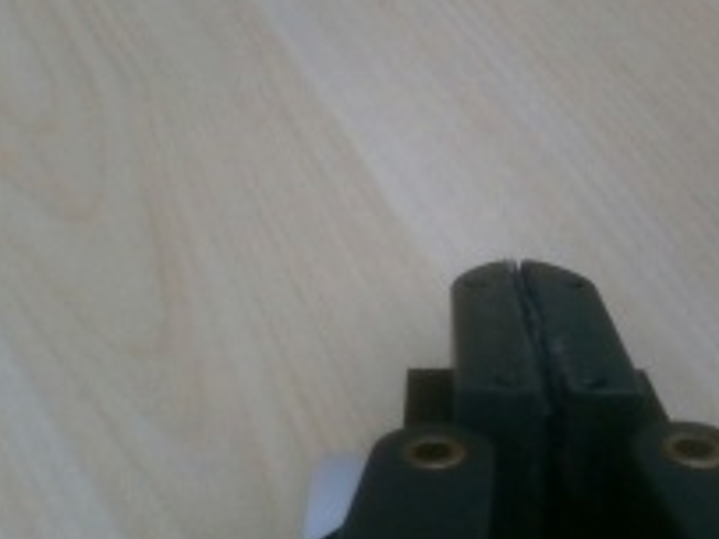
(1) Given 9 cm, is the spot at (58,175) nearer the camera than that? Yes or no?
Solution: No
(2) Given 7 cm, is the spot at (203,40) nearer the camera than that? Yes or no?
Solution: No
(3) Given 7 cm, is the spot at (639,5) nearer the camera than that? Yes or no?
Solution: No
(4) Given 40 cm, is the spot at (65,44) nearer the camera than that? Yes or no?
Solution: Yes
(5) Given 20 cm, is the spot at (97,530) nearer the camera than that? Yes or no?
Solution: Yes
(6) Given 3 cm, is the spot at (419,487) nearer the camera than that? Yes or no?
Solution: No
